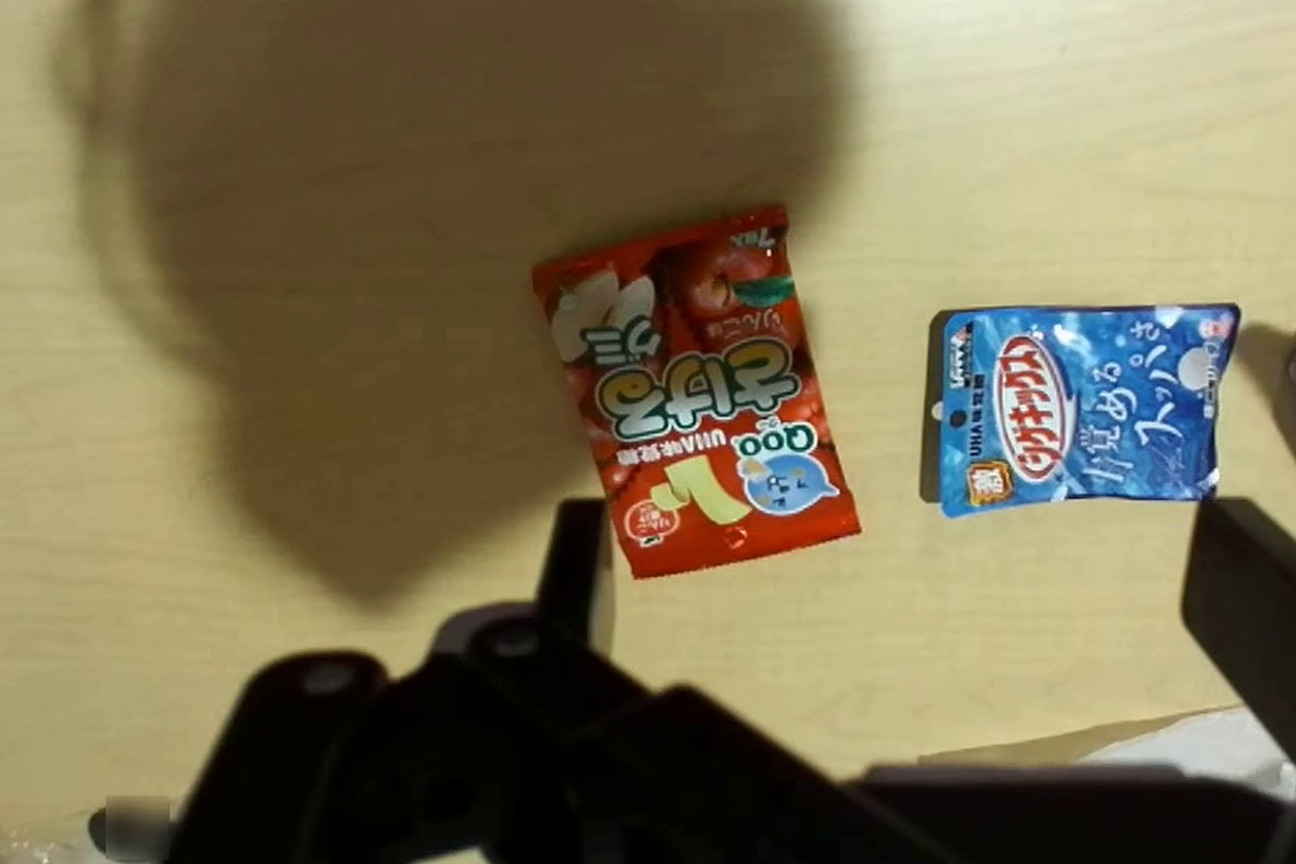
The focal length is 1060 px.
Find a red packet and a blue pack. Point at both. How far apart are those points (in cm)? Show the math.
Red packet: pixel (696, 393), depth ≈ 41.7 cm
Blue pack: pixel (1087, 406), depth ≈ 43.3 cm
Offset in the image plane ≈ 15.9 cm
Depth offset = 43.3 − 41.7 = 1.6 cm
Straight-line distance = √(offset in the image plane² + depth offset²) = √(15.9² + 1.6²) = 16.0 cm
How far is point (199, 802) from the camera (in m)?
0.090
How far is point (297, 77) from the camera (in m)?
0.386
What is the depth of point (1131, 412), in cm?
43.3
